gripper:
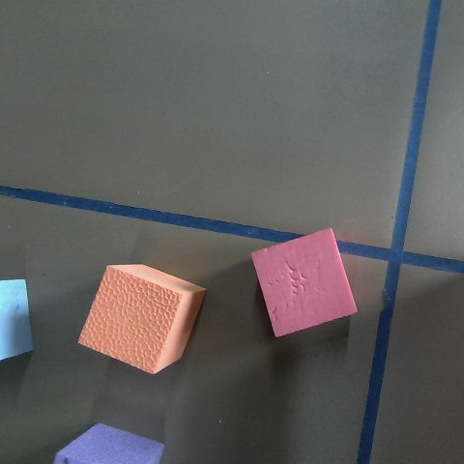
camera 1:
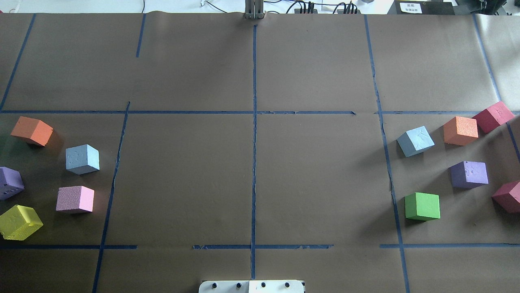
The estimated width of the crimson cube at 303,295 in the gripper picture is 5.9 cm.
